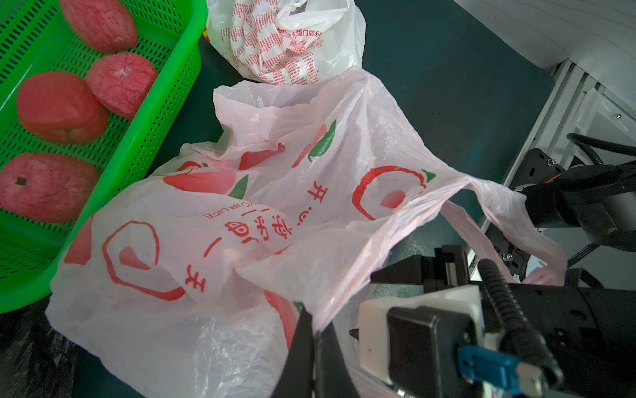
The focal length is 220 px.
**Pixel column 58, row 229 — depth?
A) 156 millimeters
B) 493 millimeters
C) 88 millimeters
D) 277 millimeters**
D)

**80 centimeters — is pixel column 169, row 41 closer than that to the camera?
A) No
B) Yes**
B)

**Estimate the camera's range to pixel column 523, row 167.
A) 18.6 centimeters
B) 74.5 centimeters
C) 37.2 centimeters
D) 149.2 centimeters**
C)

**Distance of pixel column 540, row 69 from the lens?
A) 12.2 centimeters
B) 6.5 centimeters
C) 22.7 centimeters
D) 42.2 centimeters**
D)

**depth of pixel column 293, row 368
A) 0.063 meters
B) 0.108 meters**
A)

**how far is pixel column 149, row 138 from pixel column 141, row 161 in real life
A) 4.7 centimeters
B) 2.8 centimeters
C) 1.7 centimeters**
B)

